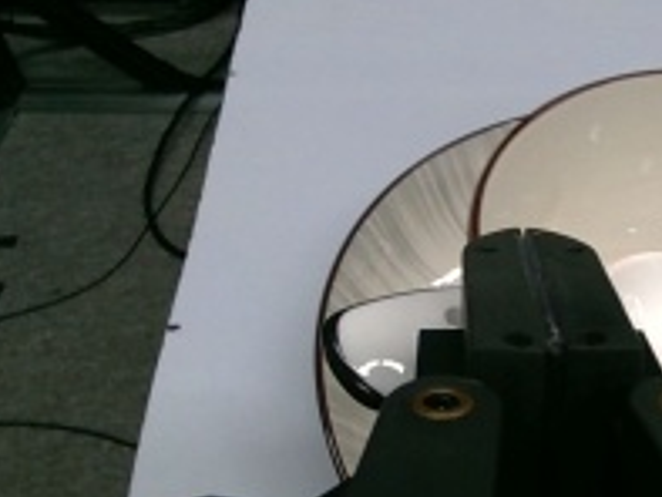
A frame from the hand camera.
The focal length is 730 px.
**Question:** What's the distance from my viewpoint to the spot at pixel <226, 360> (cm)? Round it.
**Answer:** 21 cm.

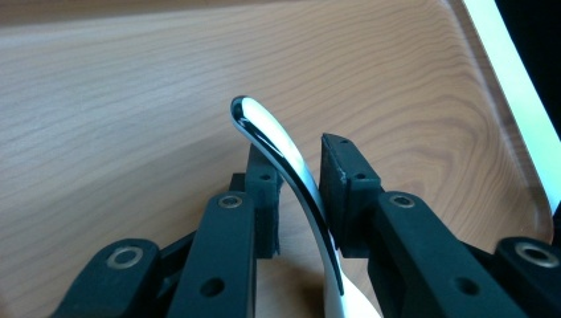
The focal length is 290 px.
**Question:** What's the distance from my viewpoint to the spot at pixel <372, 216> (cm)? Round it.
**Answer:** 8 cm.

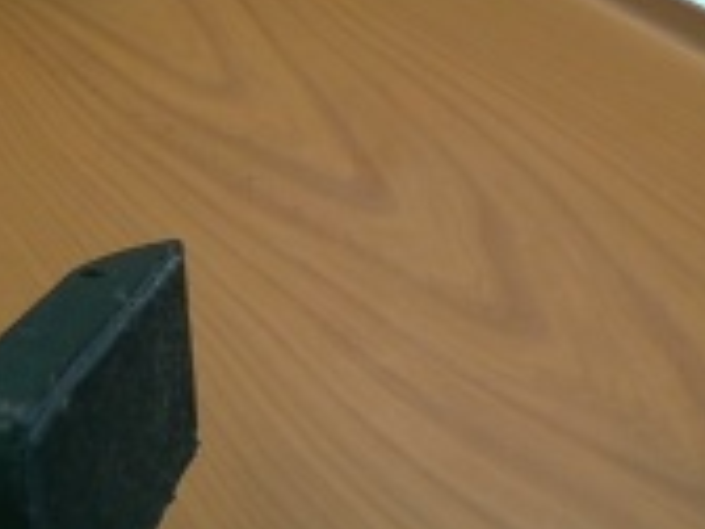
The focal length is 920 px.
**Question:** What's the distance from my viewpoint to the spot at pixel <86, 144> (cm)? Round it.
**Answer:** 24 cm.

